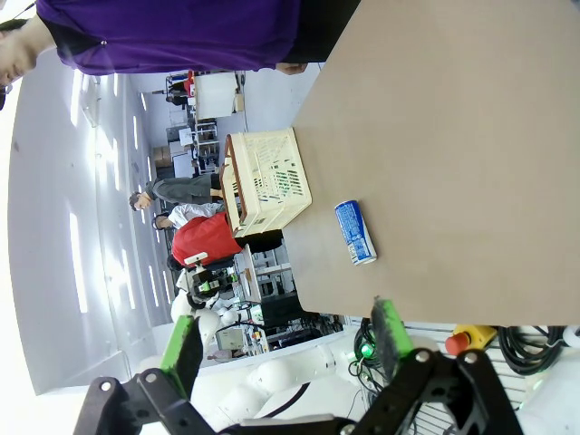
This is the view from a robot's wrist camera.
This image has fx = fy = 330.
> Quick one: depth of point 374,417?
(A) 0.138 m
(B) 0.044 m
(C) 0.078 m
C
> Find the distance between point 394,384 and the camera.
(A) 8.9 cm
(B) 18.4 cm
A
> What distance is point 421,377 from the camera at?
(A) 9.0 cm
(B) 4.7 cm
A
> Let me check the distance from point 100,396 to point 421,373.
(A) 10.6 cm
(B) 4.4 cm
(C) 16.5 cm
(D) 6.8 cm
A
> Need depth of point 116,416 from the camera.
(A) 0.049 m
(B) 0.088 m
B
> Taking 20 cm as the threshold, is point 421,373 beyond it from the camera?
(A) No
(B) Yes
A
